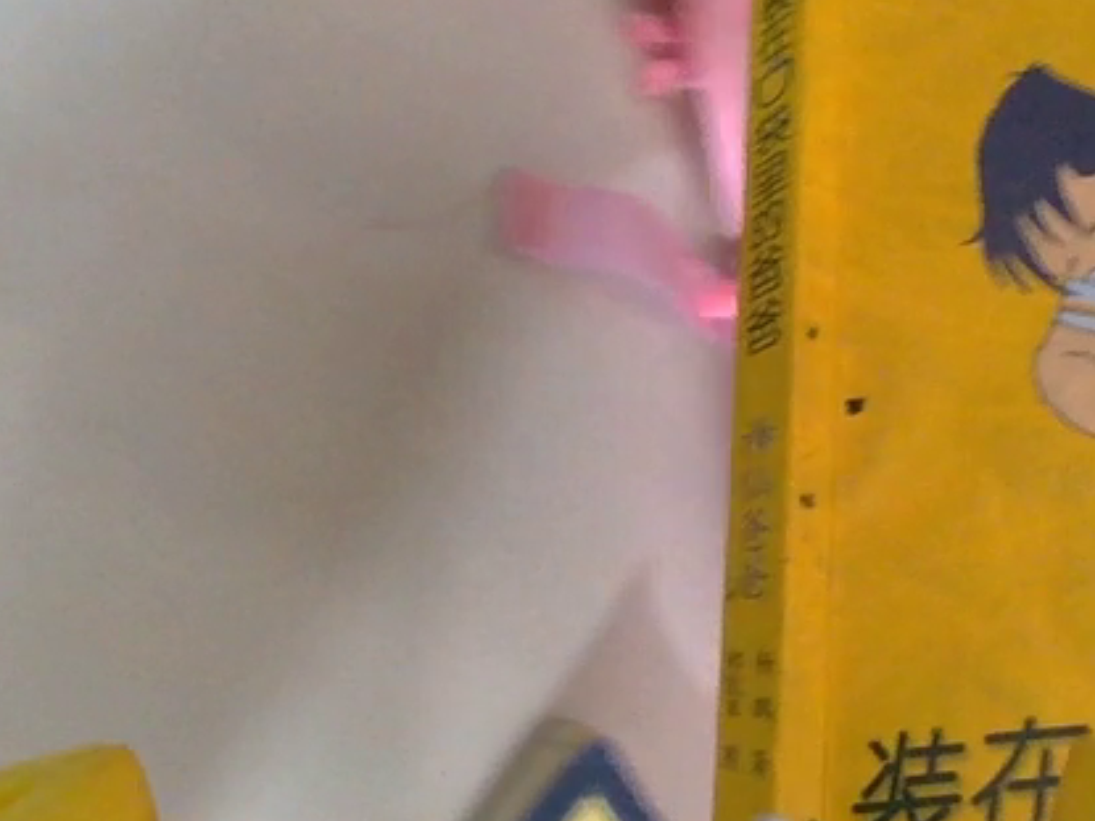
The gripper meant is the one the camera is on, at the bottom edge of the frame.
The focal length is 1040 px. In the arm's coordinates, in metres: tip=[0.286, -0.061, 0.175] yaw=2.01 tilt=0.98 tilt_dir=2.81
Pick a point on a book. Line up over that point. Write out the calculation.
Book: at (1077, 465)
Spot straight below the gripper: (25, 680)
Gap right in the image ~ 0.075 m
Gap up in the image ~ 0.033 m
Image right, in the arm's axes = (cos(yaw), sin(yaw)) = (cos(2.01), sin(2.01)) = (-0.425, 0.905)
Image up, in the arm's axes = (-sin(yaw), cos(yaw)) = (-0.905, -0.425)
Move = gap right * image right + gap up * image up = 0.075 * (-0.425, 0.905) + 0.033 * (-0.905, -0.425) = (-0.062, 0.054) m
Target = tip + move = (0.286, -0.061) + (-0.062, 0.054) = (0.224, -0.007) m
Length of the move = sqrt((-0.062)**2 + 0.054**2) = 0.082 m
Lined up before the move (within 0.02 m)? 0.082 >= 0.02, so no
